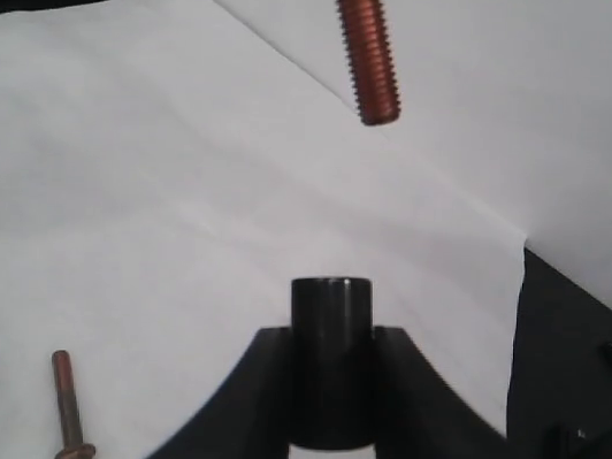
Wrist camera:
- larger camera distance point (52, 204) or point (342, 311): point (52, 204)
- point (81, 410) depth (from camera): 14in
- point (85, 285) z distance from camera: 16in
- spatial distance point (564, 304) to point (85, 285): 22in
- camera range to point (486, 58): 26in
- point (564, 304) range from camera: 28in
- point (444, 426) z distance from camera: 3in
